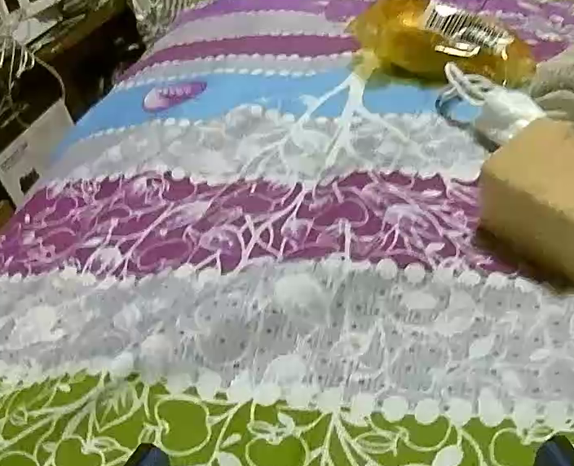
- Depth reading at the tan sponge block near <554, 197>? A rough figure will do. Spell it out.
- thirteen centimetres
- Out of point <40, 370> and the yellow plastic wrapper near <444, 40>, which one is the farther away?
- the yellow plastic wrapper near <444, 40>
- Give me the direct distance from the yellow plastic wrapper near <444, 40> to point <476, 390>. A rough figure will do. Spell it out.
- twenty centimetres
